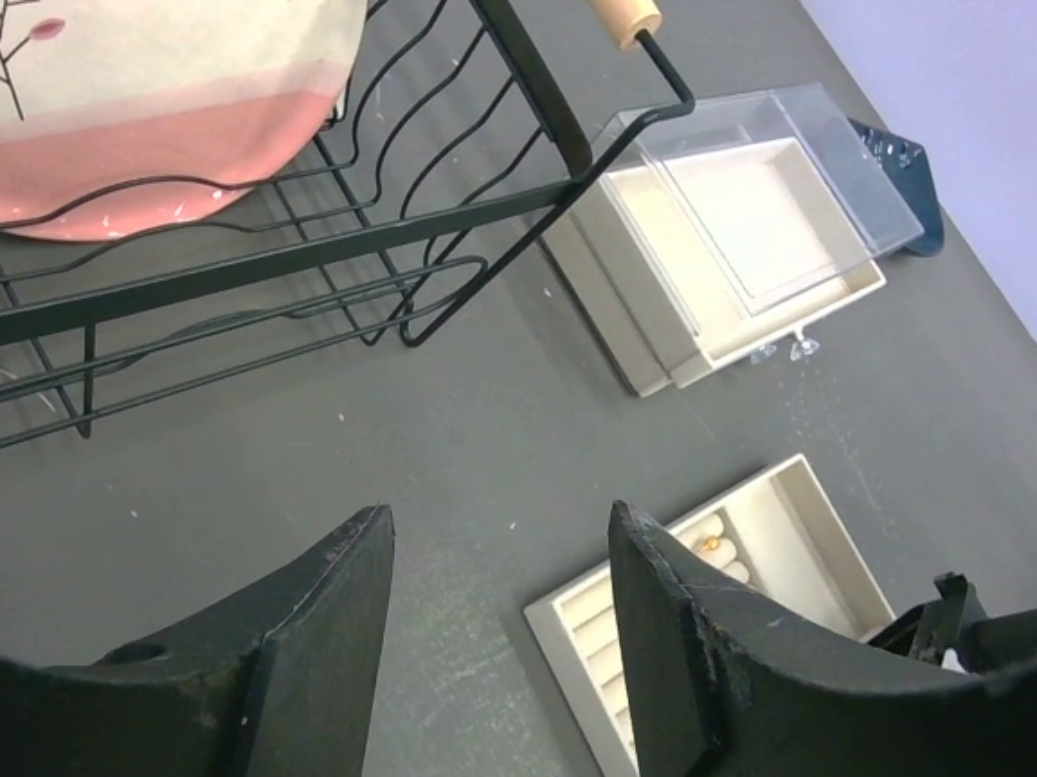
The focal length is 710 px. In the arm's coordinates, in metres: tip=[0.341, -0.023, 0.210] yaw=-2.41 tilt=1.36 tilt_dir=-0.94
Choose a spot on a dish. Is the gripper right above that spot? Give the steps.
Dish: at (45, 103)
Going straight down, the gripper lands at: (318, 655)
Error right in the image ~ -0.145 m
Error up in the image ~ 0.186 m
Image right, in the arm's axes = (cos(yaw), sin(yaw)) = (cos(-2.41), sin(-2.41)) = (-0.744, -0.668)
Image up, in the arm's axes = (-sin(yaw), cos(yaw)) = (0.668, -0.744)
Move = error right * image right + error up * image up = -0.145 * (-0.744, -0.668) + 0.186 * (0.668, -0.744) = (0.232, -0.042) m
Target = tip + move = (0.341, -0.023) + (0.232, -0.042) = (0.573, -0.065) m
Distance to move = sqrt(0.232**2 + (-0.042)**2) = 0.236 m
Lined up (within 0.02 m)? 0.236 >= 0.02, so no
